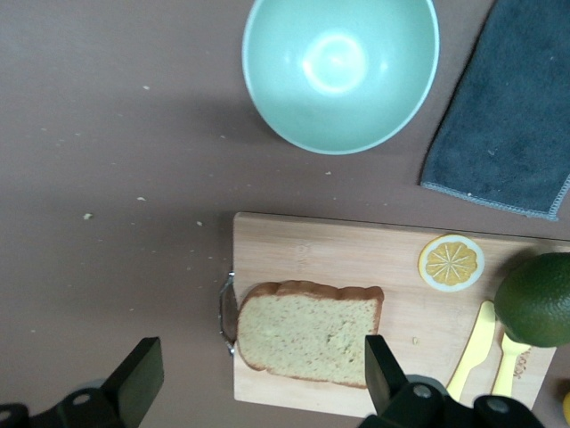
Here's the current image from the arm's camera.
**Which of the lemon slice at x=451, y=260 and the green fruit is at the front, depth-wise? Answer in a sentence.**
Looking at the lemon slice at x=451, y=260 and the green fruit, the camera sits closer to the green fruit.

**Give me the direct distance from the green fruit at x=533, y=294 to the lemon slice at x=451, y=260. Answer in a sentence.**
The actual distance between the green fruit at x=533, y=294 and the lemon slice at x=451, y=260 is close to 67mm.

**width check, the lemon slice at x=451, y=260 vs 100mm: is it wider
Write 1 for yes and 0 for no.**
0

